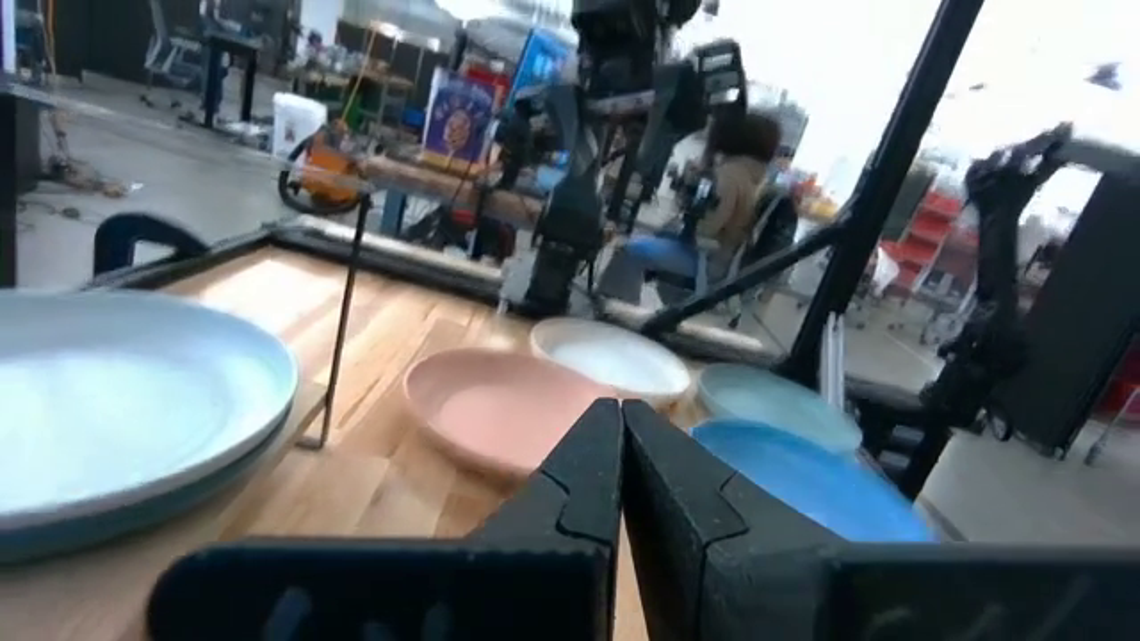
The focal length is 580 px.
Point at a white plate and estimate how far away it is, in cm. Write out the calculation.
Location: (608, 353)
Edges: (540, 322), (686, 391)
Apparent size = sqrt((686 - 540)^2 + (391 - 322)^2) = 161 px
True size: about 19.2 cm
Depth = focal length * true size / apparent size = 580 * 19.2 / 161 = 69.2 cm
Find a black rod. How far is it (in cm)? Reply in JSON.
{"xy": [928, 70], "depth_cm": 70.8}
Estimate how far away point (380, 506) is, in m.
0.370
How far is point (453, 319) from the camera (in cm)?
70.9
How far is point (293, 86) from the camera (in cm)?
499.1
